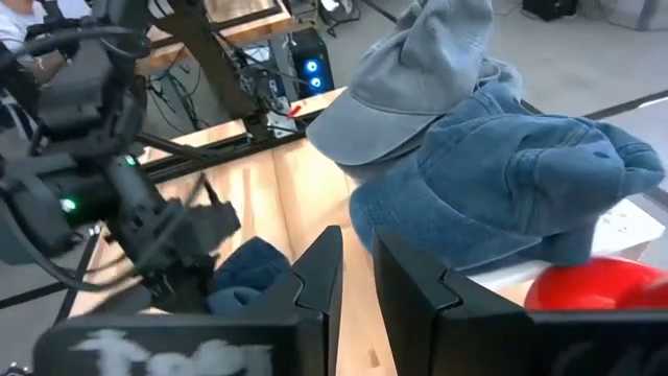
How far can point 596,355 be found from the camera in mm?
38

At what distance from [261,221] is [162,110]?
1546 millimetres

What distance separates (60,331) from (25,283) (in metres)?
2.58

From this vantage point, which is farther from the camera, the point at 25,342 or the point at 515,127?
the point at 25,342

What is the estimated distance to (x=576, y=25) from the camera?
2.77 meters

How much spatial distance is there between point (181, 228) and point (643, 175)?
367mm

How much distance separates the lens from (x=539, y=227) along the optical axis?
24.9cm

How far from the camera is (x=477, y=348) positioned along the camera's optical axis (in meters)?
0.05

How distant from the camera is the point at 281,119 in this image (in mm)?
799

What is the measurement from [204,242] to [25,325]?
6.812ft

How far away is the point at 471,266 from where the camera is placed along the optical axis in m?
0.28

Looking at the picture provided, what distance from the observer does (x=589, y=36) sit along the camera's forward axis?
262.1 centimetres

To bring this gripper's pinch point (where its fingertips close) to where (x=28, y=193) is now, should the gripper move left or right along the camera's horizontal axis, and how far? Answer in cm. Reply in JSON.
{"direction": "left", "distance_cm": 21.4}

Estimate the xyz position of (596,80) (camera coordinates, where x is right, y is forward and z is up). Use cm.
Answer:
(172.3, 219.1, 68.4)

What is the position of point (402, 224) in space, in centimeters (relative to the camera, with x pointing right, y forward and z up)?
(5.8, 28.2, -3.1)

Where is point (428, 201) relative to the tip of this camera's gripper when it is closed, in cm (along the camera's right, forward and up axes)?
(6.9, 17.0, 0.6)

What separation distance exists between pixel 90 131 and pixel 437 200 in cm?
28.9

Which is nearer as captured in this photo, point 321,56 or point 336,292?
point 336,292

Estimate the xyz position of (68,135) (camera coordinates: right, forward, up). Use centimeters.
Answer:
(-21.6, 27.5, 4.1)

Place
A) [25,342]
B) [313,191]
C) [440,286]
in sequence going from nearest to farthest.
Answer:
[440,286] < [313,191] < [25,342]

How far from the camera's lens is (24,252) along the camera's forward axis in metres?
0.23

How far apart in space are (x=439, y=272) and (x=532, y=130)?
0.24 m

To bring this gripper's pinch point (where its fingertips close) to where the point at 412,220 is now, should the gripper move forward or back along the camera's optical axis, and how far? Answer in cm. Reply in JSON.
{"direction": "forward", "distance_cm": 17.0}

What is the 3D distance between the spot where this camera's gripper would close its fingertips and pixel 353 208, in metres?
0.21

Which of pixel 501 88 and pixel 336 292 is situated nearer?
pixel 336 292

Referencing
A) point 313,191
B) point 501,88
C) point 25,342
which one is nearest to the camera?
point 501,88

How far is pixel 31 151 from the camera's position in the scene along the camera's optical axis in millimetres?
245
